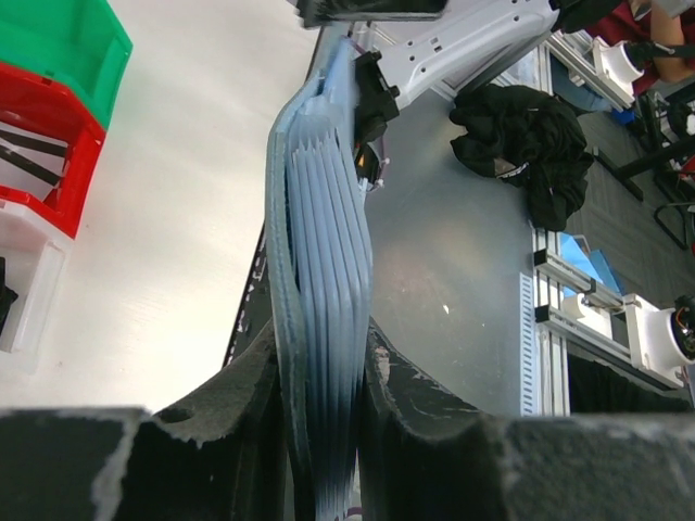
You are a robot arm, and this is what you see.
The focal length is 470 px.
the surface at (293, 419) depth (from camera): 9.2 cm
range to the surface at (299, 206): 9.6 cm
camera-to-surface at (16, 403) distance: 37.4 cm
camera proximity the surface at (257, 291) vs the surface at (209, 458): the surface at (209, 458)
distance camera to the surface at (205, 187): 54.1 cm
the surface at (149, 112) distance to camera: 53.1 cm
the surface at (299, 206) to the surface at (209, 458) straight line: 5.6 cm
